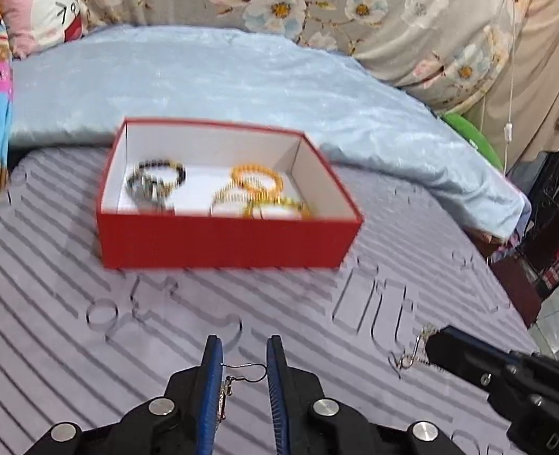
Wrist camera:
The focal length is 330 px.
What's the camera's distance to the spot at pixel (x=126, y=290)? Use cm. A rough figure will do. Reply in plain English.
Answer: Relative to the camera, the spot at pixel (x=126, y=290) sits at a depth of 24 cm.
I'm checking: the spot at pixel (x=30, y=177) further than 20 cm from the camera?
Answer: yes
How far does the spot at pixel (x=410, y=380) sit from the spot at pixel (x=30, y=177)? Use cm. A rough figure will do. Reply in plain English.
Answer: The spot at pixel (x=30, y=177) and the spot at pixel (x=410, y=380) sit about 47 cm from each other.
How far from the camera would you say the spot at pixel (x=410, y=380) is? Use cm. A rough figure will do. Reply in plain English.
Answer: The spot at pixel (x=410, y=380) has a depth from the camera of 25 cm.
